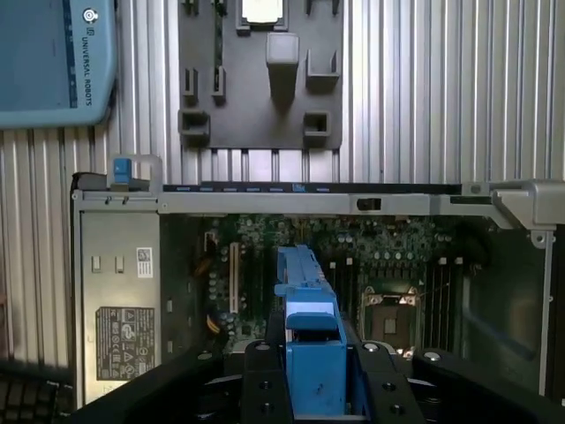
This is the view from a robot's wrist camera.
Q1. in the picture how much farther away the point at column 324, row 247 is than the point at column 146, row 225
A1. 148 mm.

Q2. how far is the point at column 444, row 143 from the point at column 345, row 265 in real life
A2. 203 mm.

Q3. How far is the point at column 444, row 143 from where the picture was taken?
A3. 446 mm.

Q4. How far is the point at column 142, row 48 from where the picture was taken?
A4. 436 mm.

Q5. Compare the depth of the point at column 345, row 265 and the point at column 488, row 215. Which is farther?
A5. The point at column 345, row 265.

